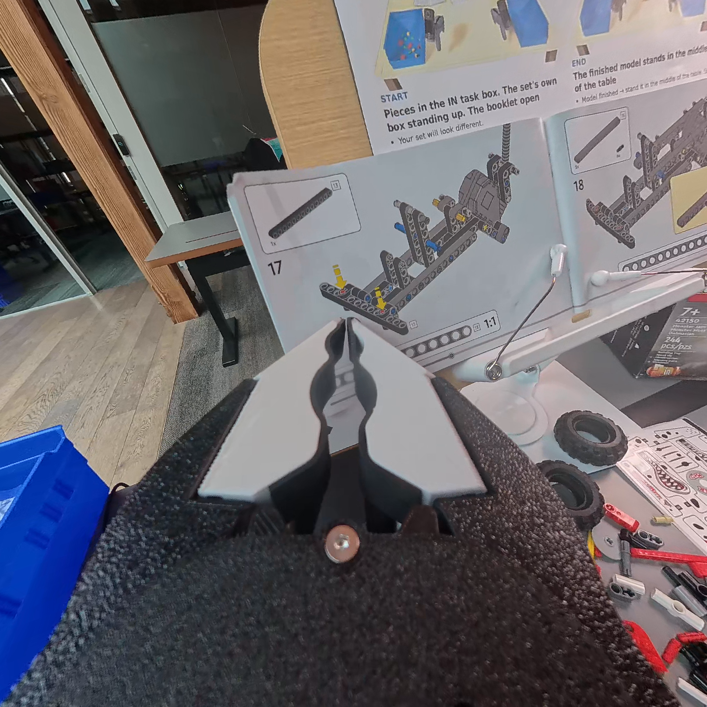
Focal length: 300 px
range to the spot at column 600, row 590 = 0.05 metres
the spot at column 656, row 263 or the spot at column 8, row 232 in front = the spot at column 656, row 263
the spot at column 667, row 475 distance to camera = 0.27 metres
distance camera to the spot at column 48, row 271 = 3.34 metres
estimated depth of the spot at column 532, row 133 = 0.18 metres
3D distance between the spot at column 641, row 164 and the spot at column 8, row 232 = 4.36 metres
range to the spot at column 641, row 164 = 0.20 metres
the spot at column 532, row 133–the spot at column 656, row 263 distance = 0.14 metres
